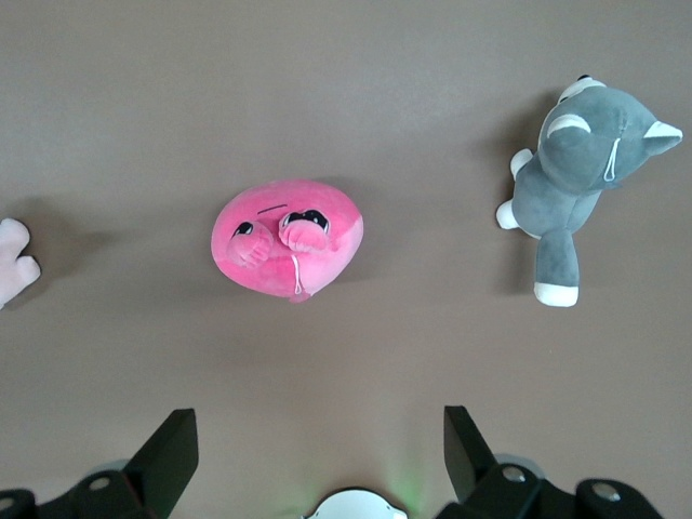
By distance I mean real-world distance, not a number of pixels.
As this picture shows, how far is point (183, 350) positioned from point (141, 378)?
3.48 inches

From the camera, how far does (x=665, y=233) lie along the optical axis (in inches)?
24.32

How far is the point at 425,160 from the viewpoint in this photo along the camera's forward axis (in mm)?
582

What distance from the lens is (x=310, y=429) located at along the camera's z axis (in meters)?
0.699

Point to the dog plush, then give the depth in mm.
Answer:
[579,178], 467 mm

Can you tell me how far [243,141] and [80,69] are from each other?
226mm

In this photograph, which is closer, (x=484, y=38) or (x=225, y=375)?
(x=484, y=38)

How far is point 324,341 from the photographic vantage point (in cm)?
65.5

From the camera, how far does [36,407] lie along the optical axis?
26.61 inches

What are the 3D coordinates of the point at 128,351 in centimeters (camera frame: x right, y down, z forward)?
(-34.6, 14.2, 65.2)

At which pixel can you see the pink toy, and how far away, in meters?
(288, 238), 0.422 meters

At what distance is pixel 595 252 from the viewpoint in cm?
62.4

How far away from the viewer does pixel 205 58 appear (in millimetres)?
541

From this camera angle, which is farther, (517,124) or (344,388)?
(344,388)

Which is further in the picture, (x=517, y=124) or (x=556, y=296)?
(x=517, y=124)

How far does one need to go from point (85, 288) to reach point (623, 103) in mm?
736

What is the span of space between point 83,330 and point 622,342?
0.850 meters

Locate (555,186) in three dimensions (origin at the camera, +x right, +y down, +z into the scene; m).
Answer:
(0.249, -0.090, 0.502)

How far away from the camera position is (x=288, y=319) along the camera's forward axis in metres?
0.644
